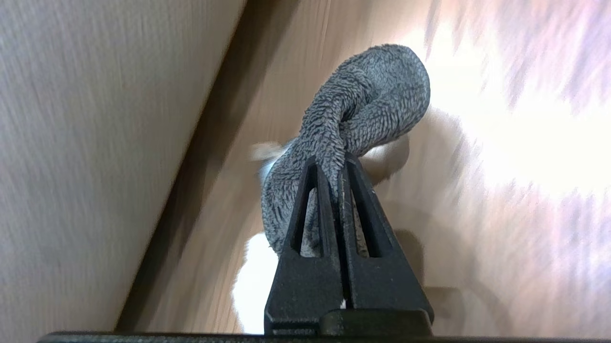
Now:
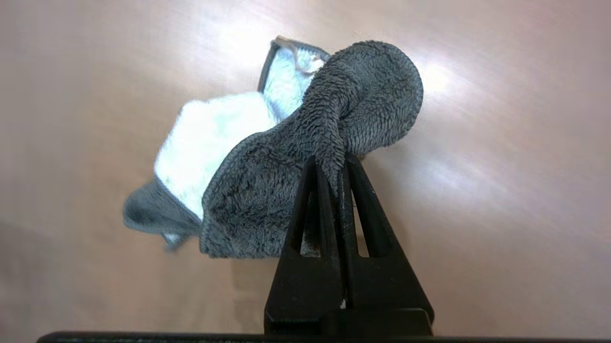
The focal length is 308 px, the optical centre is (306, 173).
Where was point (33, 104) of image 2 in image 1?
[467, 281]
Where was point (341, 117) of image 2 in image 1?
moved
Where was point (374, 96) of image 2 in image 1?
moved
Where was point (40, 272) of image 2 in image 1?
out of view
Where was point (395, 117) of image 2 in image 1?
moved
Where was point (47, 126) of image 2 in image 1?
[489, 316]
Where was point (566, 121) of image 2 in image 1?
out of view
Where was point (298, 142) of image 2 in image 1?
moved
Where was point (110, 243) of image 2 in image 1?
out of view
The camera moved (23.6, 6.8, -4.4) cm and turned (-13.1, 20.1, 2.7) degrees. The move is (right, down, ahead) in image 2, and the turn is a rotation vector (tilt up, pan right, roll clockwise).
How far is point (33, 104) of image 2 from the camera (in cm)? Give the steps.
Same point in image 1: (467, 281)
Lens distortion: small
Without the rotation = (467, 281) rotated by (13.1, -20.1, -2.7) degrees = (345, 195)
Disparity in x = 345 - 33 = 312 px
Pixels from centre = 345 - 306 = 39 px
Depth = (focal length · move right - pixels from centre · move ahead) / disparity = (308 · 23.6 - 39 · (-4.4)) / 312 = (7268.8 - (-171.6)) / 312 = 7440.4 / 312 = 23.8 cm
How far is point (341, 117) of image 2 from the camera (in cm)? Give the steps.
Same point in image 1: it moved, so can't triangulate
Depth by eye ≈ 12.6 cm
